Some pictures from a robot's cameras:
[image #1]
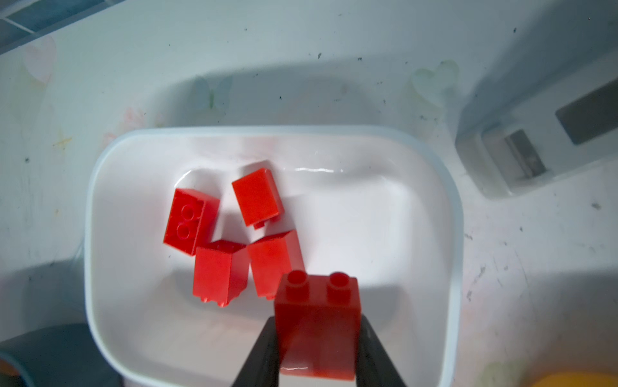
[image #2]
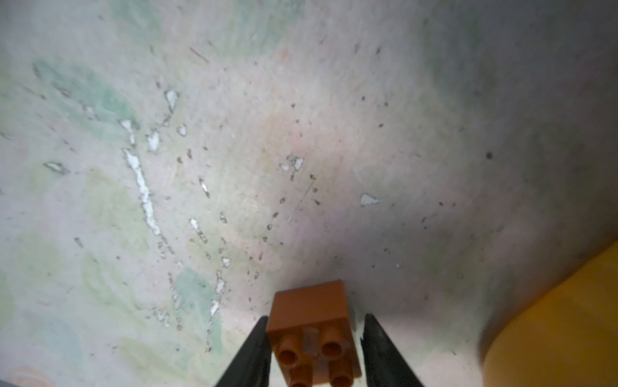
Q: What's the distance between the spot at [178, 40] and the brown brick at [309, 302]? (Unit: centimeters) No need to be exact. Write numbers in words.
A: ten centimetres
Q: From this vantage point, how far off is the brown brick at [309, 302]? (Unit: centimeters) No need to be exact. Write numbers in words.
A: nine centimetres
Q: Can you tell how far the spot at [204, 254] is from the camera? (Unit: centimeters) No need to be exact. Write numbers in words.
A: nine centimetres
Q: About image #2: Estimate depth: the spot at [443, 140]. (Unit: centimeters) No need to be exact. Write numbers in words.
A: eight centimetres
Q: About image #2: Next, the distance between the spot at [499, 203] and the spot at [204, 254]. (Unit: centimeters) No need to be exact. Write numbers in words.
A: twelve centimetres
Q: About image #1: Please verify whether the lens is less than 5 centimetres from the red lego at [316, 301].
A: no
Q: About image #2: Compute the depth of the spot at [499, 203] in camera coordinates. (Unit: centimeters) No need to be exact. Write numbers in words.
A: eight centimetres
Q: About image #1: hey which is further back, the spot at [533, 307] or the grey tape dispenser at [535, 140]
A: the spot at [533, 307]
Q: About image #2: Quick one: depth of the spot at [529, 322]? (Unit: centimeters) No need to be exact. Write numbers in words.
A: nine centimetres
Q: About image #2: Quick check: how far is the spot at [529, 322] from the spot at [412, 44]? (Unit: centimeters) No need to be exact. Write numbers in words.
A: eleven centimetres
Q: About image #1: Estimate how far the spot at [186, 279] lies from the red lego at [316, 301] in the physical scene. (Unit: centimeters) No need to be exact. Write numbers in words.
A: nineteen centimetres
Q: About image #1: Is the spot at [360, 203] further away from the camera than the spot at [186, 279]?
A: no
